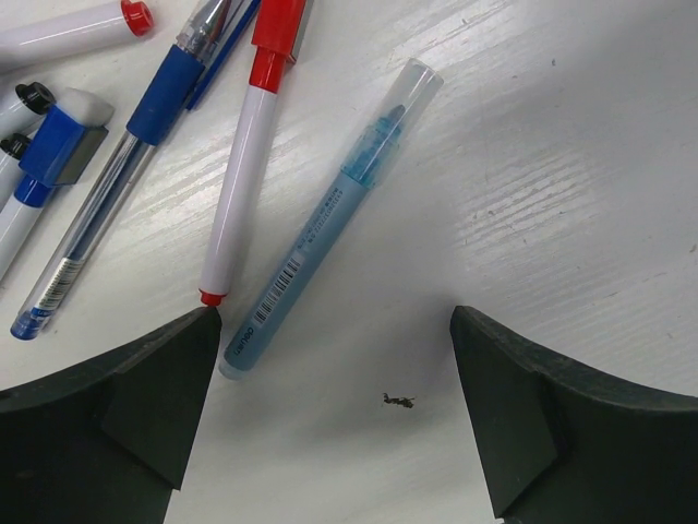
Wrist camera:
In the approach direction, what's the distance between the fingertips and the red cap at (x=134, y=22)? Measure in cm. 4.9 cm
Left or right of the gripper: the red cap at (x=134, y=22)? left
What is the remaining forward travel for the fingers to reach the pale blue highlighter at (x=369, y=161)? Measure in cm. 2.8 cm
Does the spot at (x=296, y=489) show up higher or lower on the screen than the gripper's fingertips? lower
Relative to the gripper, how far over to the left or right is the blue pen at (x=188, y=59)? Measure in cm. left by 4.1 cm
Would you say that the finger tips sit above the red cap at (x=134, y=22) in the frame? no
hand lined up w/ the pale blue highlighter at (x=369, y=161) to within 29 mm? no
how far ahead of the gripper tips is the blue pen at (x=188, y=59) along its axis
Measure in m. 0.041 m
